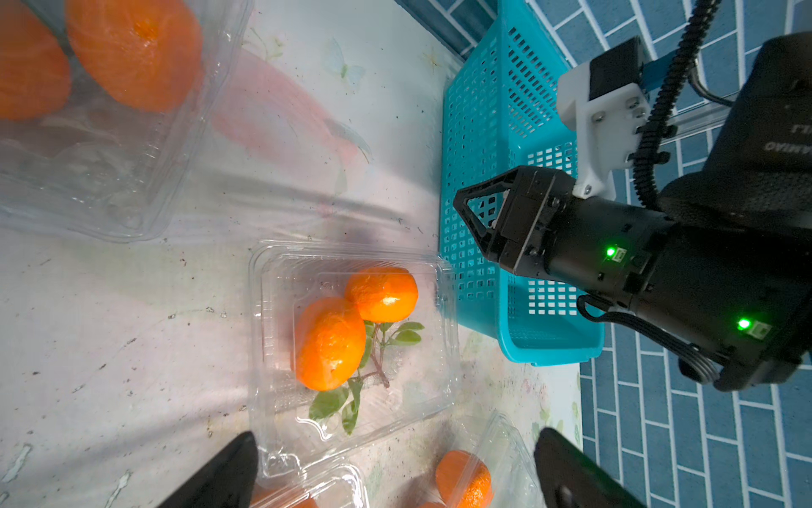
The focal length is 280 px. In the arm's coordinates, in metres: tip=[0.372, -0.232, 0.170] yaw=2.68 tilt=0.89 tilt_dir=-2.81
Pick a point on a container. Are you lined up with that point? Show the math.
Container: at (300, 272)
Where the gripper would land if it went straight down: (261, 364)
Error right in the image ≈ 0.027 m
Error up in the image ≈ 0.067 m
Image right, in the arm's axes = (cos(yaw), sin(yaw)) = (cos(2.68), sin(2.68)) = (-0.895, 0.445)
Image up, in the arm's axes = (-sin(yaw), cos(yaw)) = (-0.445, -0.895)
Move = error right · image right + error up · image up = 0.027 · (-0.895, 0.445) + 0.067 · (-0.445, -0.895) = (-0.054, -0.048) m
New position = tip + move = (0.372, -0.232) + (-0.054, -0.048) = (0.318, -0.280) m
Distance to move = √((-0.054)² + (-0.048)²) = 0.072 m
Lined up (within 0.02 m)? 0.072 ≥ 0.02, so no
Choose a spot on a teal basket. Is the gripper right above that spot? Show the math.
Teal basket: at (503, 128)
Where the gripper would land if it went straight down: (261, 364)
Error right in the image ≈ 0.178 m
Error up in the image ≈ 0.198 m
Image right, in the arm's axes = (cos(yaw), sin(yaw)) = (cos(2.68), sin(2.68)) = (-0.895, 0.445)
Image up, in the arm's axes = (-sin(yaw), cos(yaw)) = (-0.445, -0.895)
Move = error right · image right + error up · image up = 0.178 · (-0.895, 0.445) + 0.198 · (-0.445, -0.895) = (-0.247, -0.098) m
New position = tip + move = (0.372, -0.232) + (-0.247, -0.098) = (0.125, -0.330) m
Distance to move = √((-0.247)² + (-0.098)²) = 0.266 m
Lined up (within 0.02 m)? 0.266 ≥ 0.02, so no
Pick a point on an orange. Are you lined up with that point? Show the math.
Orange: at (136, 41)
Where the gripper would land if it went straight down: (261, 364)
Error right in the image ≈ -0.080 m
Error up in the image ≈ 0.163 m
Image right, in the arm's axes = (cos(yaw), sin(yaw)) = (cos(2.68), sin(2.68)) = (-0.895, 0.445)
Image up, in the arm's axes = (-sin(yaw), cos(yaw)) = (-0.445, -0.895)
Move = error right · image right + error up · image up = -0.080 · (-0.895, 0.445) + 0.163 · (-0.445, -0.895) = (-0.001, -0.181) m
New position = tip + move = (0.372, -0.232) + (-0.001, -0.181) = (0.371, -0.413) m
Distance to move = √((-0.001)² + (-0.181)²) = 0.181 m
Lined up (within 0.02 m)? 0.181 ≥ 0.02, so no
